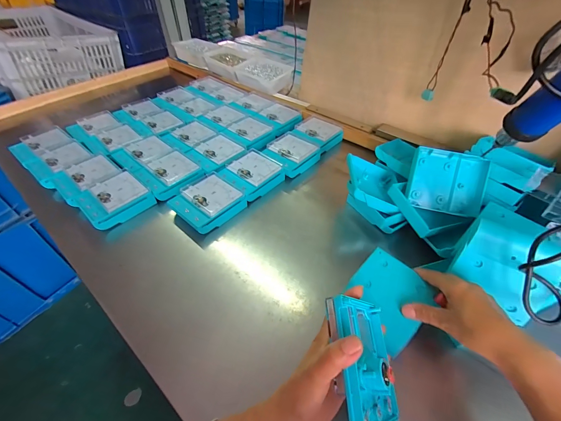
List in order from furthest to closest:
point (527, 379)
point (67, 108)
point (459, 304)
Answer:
1. point (67, 108)
2. point (459, 304)
3. point (527, 379)

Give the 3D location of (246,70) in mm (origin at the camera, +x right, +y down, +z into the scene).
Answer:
(-108, -445, 858)

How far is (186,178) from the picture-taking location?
0.556 metres

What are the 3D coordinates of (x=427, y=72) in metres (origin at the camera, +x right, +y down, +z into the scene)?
(0.312, -0.293, 0.573)

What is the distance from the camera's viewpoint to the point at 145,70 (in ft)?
3.431

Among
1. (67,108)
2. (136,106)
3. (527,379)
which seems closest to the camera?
(527,379)

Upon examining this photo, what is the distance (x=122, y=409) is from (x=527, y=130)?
129.8 cm

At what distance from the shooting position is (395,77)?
623mm

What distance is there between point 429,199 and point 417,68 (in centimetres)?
31.4

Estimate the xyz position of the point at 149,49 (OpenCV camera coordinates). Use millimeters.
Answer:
(-546, -668, 1117)

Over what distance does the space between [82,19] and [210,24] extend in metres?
1.208

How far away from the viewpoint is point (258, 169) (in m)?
0.576

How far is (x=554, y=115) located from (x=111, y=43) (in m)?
1.321

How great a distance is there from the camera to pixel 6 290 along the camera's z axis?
1.014 meters

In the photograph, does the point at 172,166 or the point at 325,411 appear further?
the point at 172,166

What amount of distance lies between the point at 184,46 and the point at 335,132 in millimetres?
733

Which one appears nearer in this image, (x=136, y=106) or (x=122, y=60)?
(x=136, y=106)

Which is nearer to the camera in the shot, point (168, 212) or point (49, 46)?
point (168, 212)

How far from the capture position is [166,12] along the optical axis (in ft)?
3.200

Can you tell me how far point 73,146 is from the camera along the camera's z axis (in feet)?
2.086

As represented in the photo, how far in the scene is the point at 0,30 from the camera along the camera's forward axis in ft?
3.864

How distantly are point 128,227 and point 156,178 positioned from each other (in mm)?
114

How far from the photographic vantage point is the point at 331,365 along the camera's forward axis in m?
0.236
